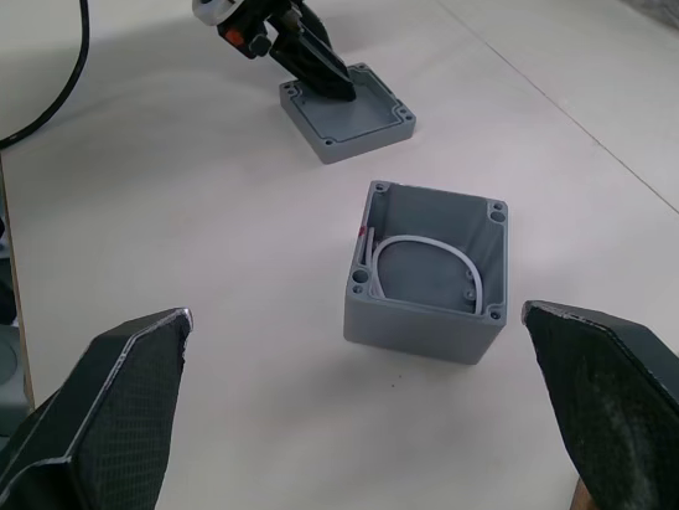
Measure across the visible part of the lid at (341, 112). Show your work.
True size ≈ 7.7 cm
Endpoints: (297, 126), (395, 95)
Size in pixels = sqrt((395 - 297)^2 + (126 - 95)^2) = 103 px
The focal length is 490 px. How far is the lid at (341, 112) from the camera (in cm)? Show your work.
Depth = focal length * true size / size in pixels = 490 * 7.7 / 103 = 36.6 cm
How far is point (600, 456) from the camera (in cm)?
7.6
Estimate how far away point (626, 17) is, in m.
0.447
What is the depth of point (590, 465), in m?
0.079
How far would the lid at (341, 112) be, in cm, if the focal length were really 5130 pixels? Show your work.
Depth = focal length * true size / size in pixels = 5130 * 7.7 / 103 = 383.5 cm
